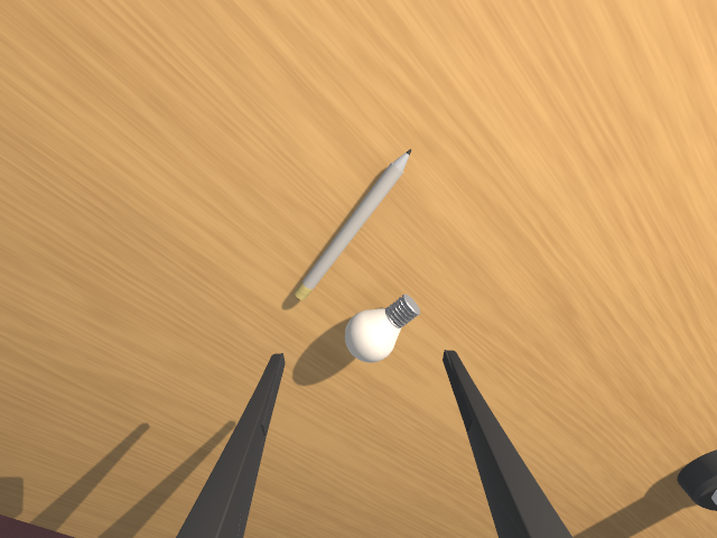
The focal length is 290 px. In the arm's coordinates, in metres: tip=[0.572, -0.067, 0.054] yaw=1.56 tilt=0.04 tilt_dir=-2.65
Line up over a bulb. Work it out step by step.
Bulb: pixel (379, 328)
Where the gripper would land: (362, 260)
Offset right in the picture ≈ 0.010 m
Offset up in the picture ≈ -0.035 m
Picture right, in the arm's axes = (cos(yaw), sin(yaw)) = (cos(1.56), sin(1.56)) = (0.011, 1.000)
Picture up, in the arm's axes = (-sin(yaw), cos(yaw)) = (-1.000, 0.011)
Move = offset right · picture right + offset up · picture up = 0.010 · (0.011, 1.000) + (-0.035) · (-1.000, 0.011) = (0.035, 0.010) m
New position = tip + move = (0.572, -0.067) + (0.035, 0.010) = (0.607, -0.057) m
Distance to move = √(0.035² + 0.010²) = 0.036 m
Lined up already (within 0.02 m)? 0.036 ≥ 0.02, so no
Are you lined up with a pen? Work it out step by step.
Pen: pixel (353, 225)
Where the gripper would land: (362, 260)
Offset right in the picture ≈ -0.005 m
Offset up in the picture ≈ 0.027 m
Picture right, in the arm's axes = (cos(yaw), sin(yaw)) = (cos(1.56), sin(1.56)) = (0.011, 1.000)
Picture up, in the arm's axes = (-sin(yaw), cos(yaw)) = (-1.000, 0.011)
Move = offset right · picture right + offset up · picture up = -0.005 · (0.011, 1.000) + 0.027 · (-1.000, 0.011) = (-0.027, -0.005) m
New position = tip + move = (0.572, -0.067) + (-0.027, -0.005) = (0.545, -0.072) m
Distance to move = √((-0.027)² + (-0.005)²) = 0.027 m
Lined up (within 0.02 m)? 0.027 ≥ 0.02, so no
